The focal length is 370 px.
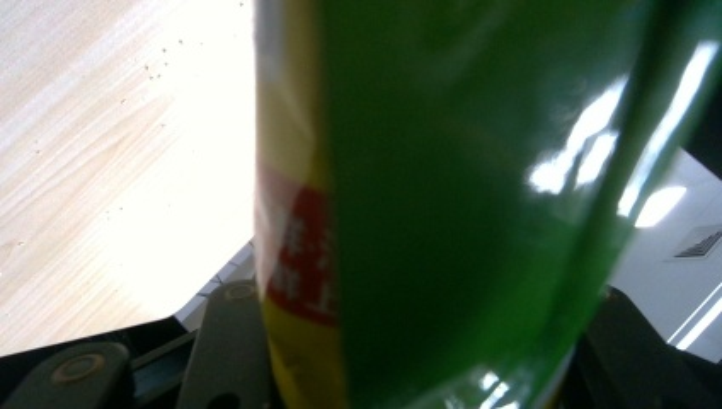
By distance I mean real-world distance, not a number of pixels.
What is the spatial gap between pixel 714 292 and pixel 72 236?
2857 millimetres

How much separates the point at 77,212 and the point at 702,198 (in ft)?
9.971

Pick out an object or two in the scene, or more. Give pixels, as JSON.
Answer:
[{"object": "bag", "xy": [441, 212]}]

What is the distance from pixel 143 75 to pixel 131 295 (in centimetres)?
31.8

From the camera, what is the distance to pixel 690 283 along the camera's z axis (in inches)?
82.86

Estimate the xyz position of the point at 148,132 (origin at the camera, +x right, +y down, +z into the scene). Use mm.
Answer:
(-147, -52, 258)

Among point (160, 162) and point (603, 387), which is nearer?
point (603, 387)

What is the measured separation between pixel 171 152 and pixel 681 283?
108.87 inches

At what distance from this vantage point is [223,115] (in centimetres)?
30.7

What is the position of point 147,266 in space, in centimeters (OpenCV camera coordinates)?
(-23.7, 6.8, 41.1)

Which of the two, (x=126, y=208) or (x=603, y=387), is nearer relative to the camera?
(x=603, y=387)

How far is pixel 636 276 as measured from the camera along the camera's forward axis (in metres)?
2.237

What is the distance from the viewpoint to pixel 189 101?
0.264 metres

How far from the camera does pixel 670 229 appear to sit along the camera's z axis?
2256 mm

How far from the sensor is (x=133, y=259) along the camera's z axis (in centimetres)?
38.0

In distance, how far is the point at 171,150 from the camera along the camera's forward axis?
0.291 meters

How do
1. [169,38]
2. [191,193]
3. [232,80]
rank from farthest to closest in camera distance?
1. [191,193]
2. [232,80]
3. [169,38]

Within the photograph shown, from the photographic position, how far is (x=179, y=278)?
51.2 centimetres
